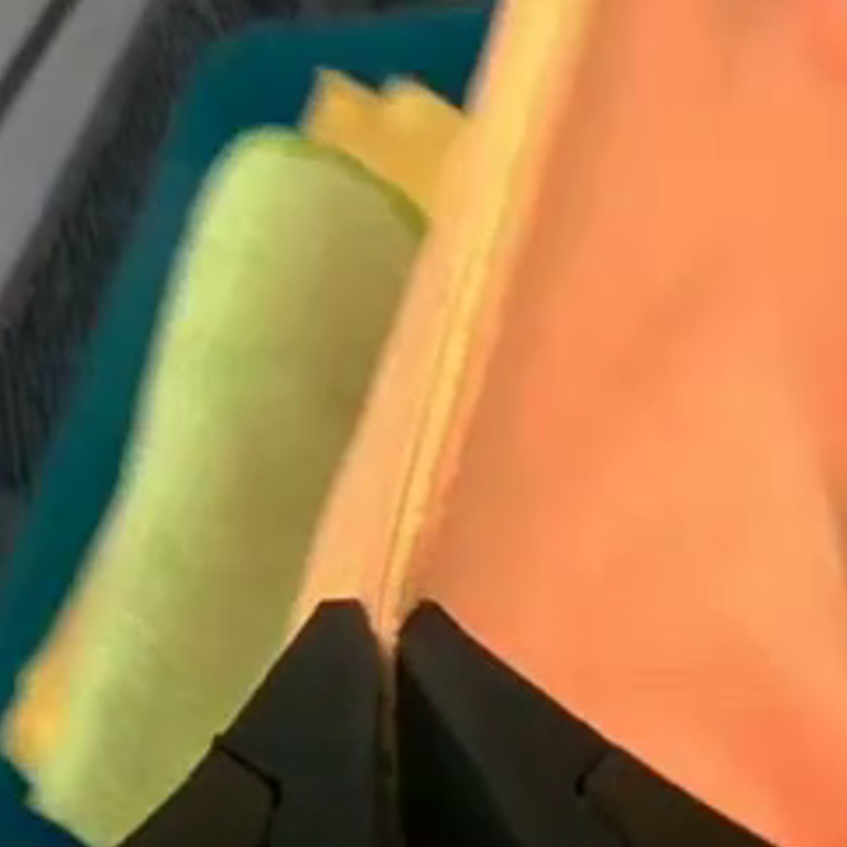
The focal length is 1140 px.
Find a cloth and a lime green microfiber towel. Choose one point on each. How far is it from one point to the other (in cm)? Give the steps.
Cloth: pixel (705, 334), depth: about 17.1 cm
Lime green microfiber towel: pixel (169, 631), depth: about 16.9 cm
Gap across the image: about 9.2 cm
Depth gap = 17.1 - 16.9 = 0.2 cm
Total distance = sqrt(gap across the image^2 + depth gap^2) = sqrt(9.2^2 + 0.2^2) = 9.2 cm
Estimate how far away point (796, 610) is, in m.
0.160
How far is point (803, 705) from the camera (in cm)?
15.5
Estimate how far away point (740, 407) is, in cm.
17.0
